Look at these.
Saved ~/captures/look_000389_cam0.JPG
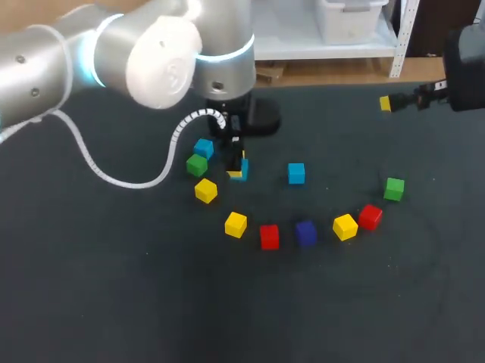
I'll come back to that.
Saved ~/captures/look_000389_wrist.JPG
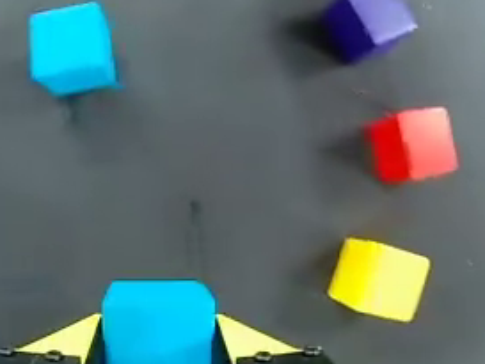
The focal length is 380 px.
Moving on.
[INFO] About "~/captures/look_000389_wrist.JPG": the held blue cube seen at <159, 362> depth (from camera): 9.1 cm
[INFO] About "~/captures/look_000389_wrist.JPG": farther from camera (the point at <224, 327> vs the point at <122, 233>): the point at <122, 233>
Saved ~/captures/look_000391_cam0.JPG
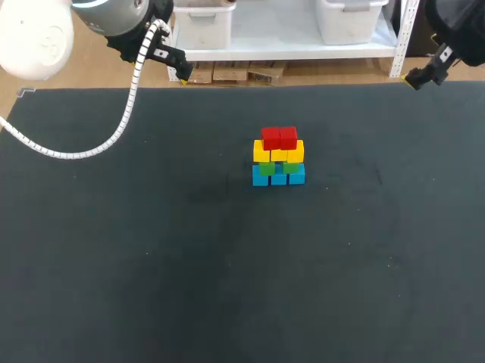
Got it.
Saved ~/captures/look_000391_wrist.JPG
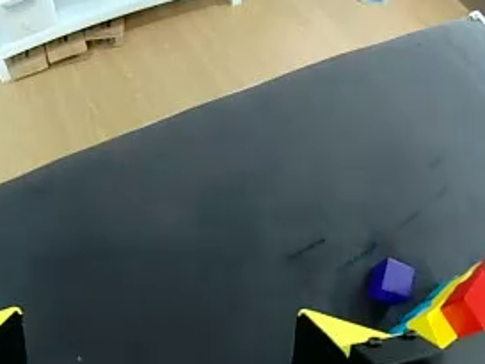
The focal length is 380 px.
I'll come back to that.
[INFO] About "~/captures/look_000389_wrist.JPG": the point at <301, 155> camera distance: 17.6 cm
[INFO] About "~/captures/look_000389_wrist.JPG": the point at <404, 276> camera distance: 15.2 cm
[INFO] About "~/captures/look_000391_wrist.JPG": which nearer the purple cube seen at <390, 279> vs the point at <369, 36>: the purple cube seen at <390, 279>
